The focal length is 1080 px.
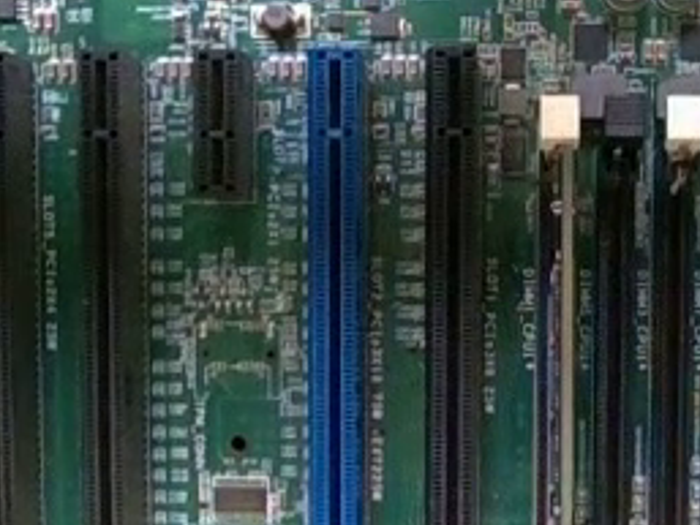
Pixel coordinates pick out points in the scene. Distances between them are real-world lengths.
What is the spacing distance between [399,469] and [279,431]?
0.02m

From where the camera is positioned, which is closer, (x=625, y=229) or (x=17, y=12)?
(x=625, y=229)

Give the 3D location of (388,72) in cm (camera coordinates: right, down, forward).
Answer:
(0.7, -3.4, 19.5)

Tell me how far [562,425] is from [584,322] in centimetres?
1.9

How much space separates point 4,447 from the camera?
197 millimetres

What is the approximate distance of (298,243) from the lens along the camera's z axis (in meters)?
0.20

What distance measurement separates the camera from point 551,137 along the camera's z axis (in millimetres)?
171

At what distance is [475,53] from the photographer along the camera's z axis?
0.607 ft

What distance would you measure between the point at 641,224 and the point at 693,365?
27mm

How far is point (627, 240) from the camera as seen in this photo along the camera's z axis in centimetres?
18.4

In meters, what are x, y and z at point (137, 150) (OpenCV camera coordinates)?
(-0.037, -0.020, 0.200)

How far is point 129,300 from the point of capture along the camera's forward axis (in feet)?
0.65

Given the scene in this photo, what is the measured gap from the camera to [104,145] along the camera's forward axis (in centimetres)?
19.6

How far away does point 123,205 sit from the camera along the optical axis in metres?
0.20

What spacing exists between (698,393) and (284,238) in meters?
0.08

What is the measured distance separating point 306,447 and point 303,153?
5.3 cm

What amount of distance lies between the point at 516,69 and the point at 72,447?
0.11 m

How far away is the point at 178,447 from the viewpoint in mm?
199

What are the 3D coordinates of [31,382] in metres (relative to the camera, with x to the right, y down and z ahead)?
(-0.058, 0.022, 0.201)
